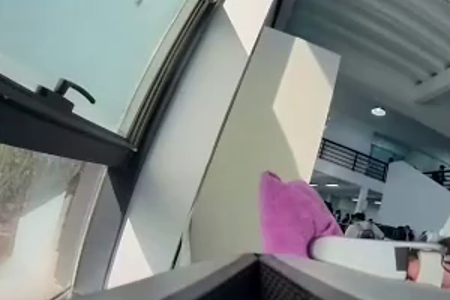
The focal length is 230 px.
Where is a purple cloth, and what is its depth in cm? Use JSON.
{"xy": [293, 215], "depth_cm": 18.1}
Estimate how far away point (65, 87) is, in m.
0.397
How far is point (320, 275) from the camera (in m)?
0.081
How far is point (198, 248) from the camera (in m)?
0.778
